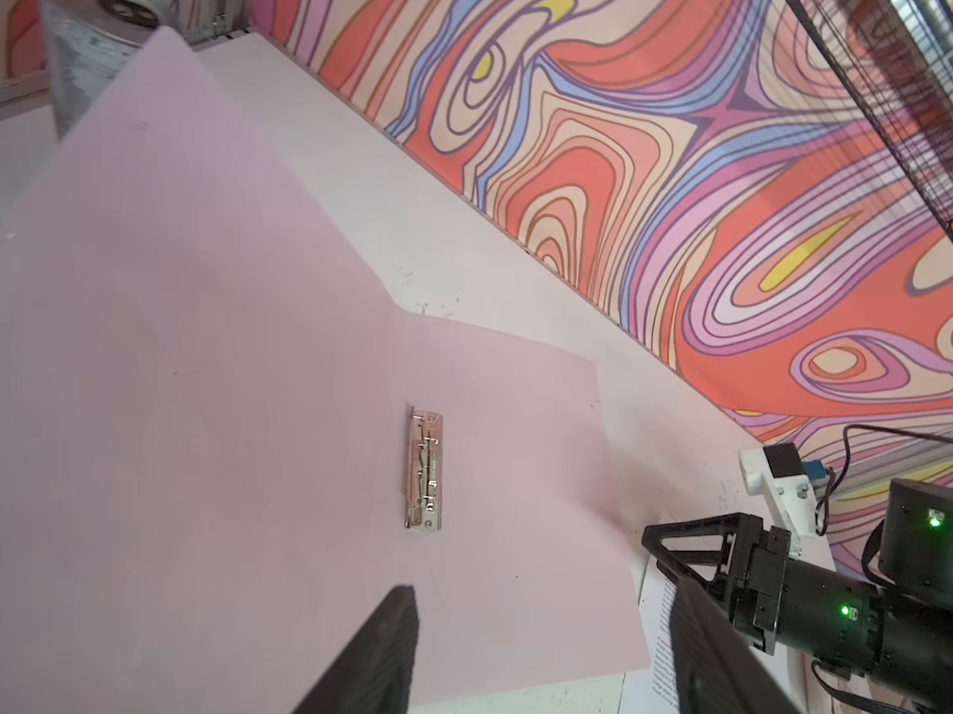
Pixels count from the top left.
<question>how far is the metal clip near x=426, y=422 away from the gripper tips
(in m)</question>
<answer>approx. 0.316 meters</answer>
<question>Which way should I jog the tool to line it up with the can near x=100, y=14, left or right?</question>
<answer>left</answer>
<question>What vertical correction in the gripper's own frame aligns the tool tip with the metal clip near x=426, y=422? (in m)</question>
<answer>down: 0.132 meters</answer>
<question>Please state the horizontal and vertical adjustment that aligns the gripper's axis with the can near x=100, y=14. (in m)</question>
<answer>left: 0.218 meters and up: 0.136 meters</answer>
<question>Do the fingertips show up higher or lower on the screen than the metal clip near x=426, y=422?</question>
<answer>lower</answer>
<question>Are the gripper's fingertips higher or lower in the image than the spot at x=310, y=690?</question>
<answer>higher</answer>
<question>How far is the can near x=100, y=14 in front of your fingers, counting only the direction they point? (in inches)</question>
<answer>approx. 8.4 inches</answer>
